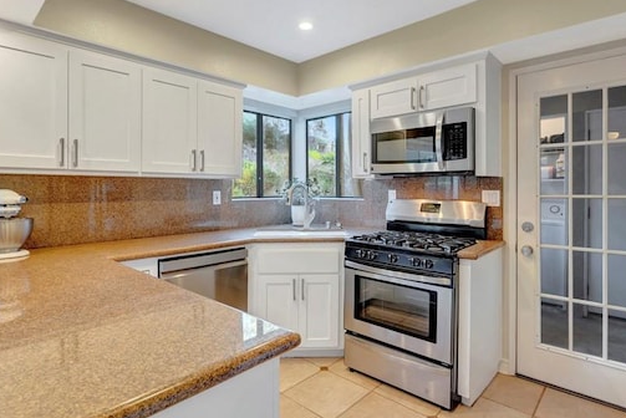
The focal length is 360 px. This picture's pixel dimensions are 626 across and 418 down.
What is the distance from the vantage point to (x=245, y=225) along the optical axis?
10.8 feet

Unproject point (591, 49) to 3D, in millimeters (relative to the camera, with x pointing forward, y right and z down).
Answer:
(2111, 1678, -962)

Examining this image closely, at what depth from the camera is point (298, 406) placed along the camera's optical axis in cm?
214

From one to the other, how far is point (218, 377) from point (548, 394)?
236 cm

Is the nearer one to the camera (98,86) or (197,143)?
(98,86)

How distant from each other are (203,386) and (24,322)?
619 millimetres

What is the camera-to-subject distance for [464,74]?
7.58 feet

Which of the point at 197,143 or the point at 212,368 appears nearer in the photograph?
the point at 212,368

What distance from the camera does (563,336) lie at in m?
2.28

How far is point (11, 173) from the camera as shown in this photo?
76.7 inches

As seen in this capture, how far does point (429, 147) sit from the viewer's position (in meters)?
2.44

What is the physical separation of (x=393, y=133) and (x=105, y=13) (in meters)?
1.98

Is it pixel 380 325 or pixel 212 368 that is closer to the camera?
pixel 212 368

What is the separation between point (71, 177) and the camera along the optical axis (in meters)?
2.34

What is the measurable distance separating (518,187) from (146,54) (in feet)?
8.53

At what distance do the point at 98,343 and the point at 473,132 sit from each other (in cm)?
223

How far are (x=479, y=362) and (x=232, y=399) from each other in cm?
189

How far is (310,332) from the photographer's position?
2684 millimetres

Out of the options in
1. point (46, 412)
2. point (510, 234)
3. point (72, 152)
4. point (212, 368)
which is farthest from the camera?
point (510, 234)

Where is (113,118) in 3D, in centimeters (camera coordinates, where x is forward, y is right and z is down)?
(222, -120, -55)

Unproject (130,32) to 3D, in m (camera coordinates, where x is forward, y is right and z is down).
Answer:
(2.27, -1.13, -1.09)

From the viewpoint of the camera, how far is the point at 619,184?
2.05 metres

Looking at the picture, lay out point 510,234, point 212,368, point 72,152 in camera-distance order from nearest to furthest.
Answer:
point 212,368 < point 72,152 < point 510,234
